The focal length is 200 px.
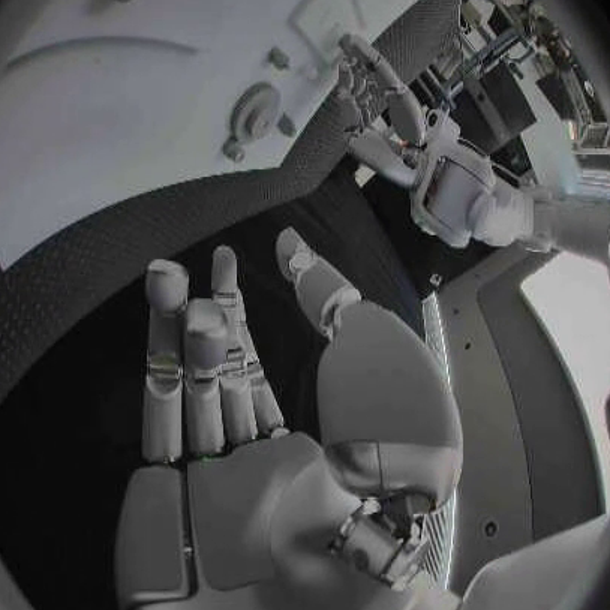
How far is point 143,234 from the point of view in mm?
181

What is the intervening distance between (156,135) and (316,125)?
30.8 centimetres

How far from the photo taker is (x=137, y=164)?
111mm

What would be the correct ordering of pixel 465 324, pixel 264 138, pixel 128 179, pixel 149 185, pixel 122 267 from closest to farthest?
pixel 128 179 → pixel 149 185 → pixel 122 267 → pixel 264 138 → pixel 465 324

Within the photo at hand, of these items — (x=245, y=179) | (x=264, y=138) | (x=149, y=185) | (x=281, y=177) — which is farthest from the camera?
(x=281, y=177)

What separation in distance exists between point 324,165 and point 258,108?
1.507 ft

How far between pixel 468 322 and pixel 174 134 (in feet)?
7.574

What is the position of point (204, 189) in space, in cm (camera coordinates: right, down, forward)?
(-12.9, -12.3, 22.8)

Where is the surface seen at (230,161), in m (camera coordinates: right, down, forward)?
(-0.091, -0.145, 0.217)

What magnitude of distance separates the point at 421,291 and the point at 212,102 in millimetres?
2824

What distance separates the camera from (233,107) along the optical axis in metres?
0.153

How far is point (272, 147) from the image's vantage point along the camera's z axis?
27.1 cm

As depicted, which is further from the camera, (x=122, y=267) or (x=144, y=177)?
(x=122, y=267)

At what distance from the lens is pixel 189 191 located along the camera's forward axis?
0.672 feet

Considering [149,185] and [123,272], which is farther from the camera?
[123,272]

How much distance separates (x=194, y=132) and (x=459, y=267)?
110.32 inches

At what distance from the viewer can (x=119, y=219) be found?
13.5cm

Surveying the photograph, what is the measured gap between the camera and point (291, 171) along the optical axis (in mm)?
424

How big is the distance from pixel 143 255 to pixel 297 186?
0.442 meters

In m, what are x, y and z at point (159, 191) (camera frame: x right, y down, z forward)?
(-0.148, -0.097, 0.162)

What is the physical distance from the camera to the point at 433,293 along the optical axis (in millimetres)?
2332

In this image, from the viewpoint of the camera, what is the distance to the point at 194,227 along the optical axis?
269mm
